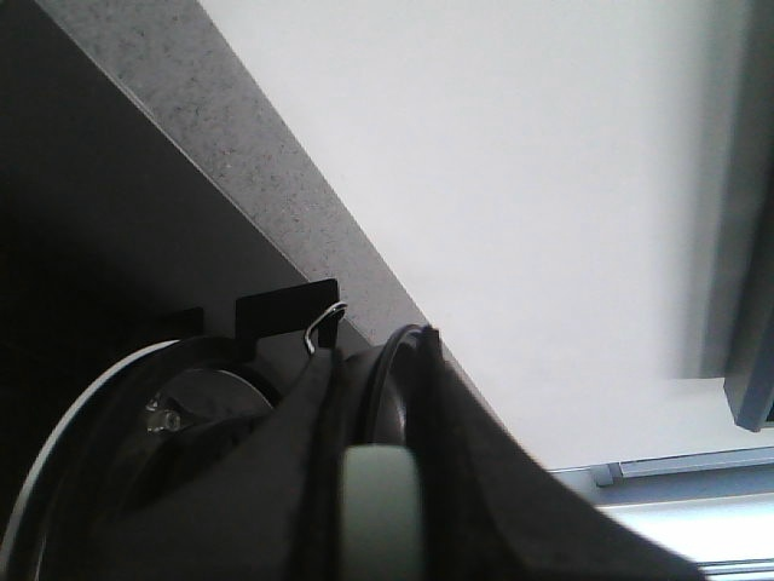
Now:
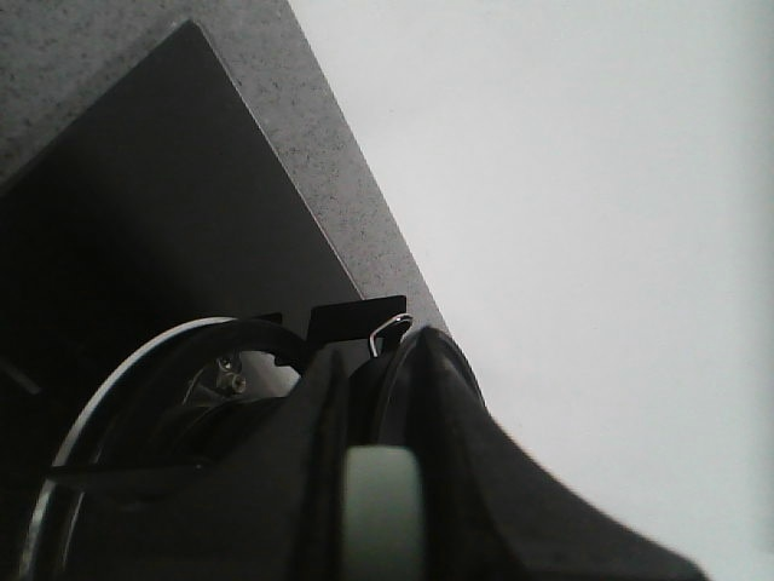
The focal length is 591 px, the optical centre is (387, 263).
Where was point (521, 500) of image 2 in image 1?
on the gripper
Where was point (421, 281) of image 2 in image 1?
[340, 206]
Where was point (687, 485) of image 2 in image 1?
[601, 341]
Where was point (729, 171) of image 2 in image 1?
[646, 67]
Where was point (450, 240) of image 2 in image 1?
[365, 162]
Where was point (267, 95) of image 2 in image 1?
[131, 47]
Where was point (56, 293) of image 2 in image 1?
out of view
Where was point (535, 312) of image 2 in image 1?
[458, 220]
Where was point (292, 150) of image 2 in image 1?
[175, 109]
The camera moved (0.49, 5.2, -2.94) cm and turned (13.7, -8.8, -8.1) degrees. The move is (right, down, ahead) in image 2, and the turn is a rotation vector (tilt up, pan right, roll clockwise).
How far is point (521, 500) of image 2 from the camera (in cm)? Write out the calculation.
In image 1: it moves with the camera, so can't triangulate
Depth by eye: about 7.0 cm
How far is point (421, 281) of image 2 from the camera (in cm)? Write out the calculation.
In image 1: (340, 206)
Lens distortion: small
Corrected for the turn = (340, 206) rotated by (-13.7, 8.8, 8.1) degrees = (430, 348)
Parallax in y = 348 - 281 = 67 px
Pixels from centre = 348 - 263 = 85 px
Depth = (focal length * move down - pixels from centre * move ahead) / parallax = (591 * 5.2 - 85 * (-2.94)) / 67 = (3073.2 - (-249.9)) / 67 = 3323.1 / 67 = 49.6 cm
